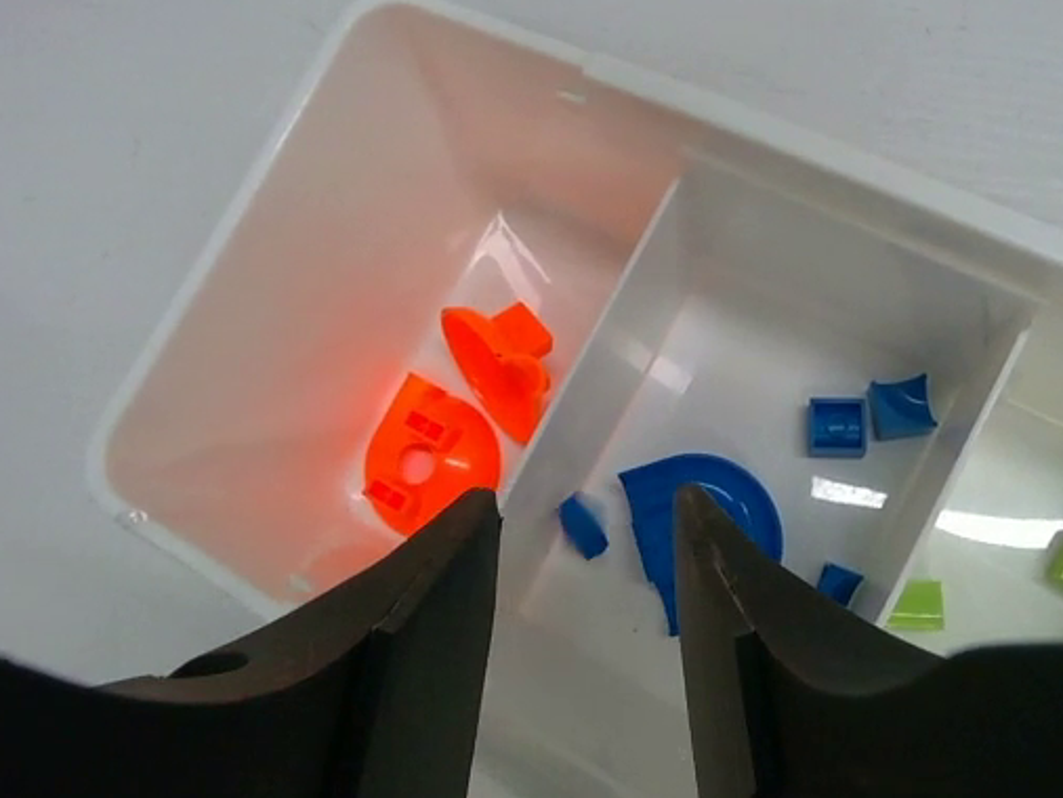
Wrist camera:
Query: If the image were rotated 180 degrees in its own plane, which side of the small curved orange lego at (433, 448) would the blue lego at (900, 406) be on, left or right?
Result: left
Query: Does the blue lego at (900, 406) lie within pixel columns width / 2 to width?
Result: yes
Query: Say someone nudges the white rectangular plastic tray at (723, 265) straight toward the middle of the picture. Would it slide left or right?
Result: left
